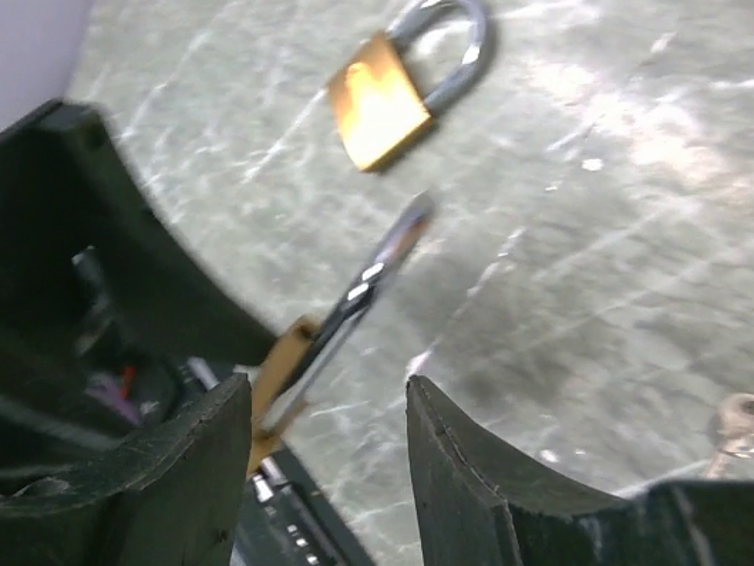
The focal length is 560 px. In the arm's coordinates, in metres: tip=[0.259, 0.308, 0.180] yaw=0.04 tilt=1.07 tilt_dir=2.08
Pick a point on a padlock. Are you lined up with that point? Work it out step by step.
Padlock: at (380, 107)
Going straight down, the gripper lands at: (555, 360)
Gap right in the picture ~ -0.089 m
Gap up in the picture ~ 0.142 m
Picture right, in the arm's axes = (cos(yaw), sin(yaw)) = (cos(0.04), sin(0.04)) = (0.999, 0.040)
Picture up, in the arm's axes = (-sin(yaw), cos(yaw)) = (-0.040, 0.999)
Move = gap right * picture right + gap up * picture up = -0.089 * (0.999, 0.040) + 0.142 * (-0.040, 0.999) = (-0.095, 0.138) m
Goal = tip + move = (0.259, 0.308) + (-0.095, 0.138) = (0.164, 0.446) m
Length of the move = sqrt((-0.095)**2 + 0.138**2) = 0.168 m
Lined up (within 0.02 m)? 0.168 >= 0.02, so no
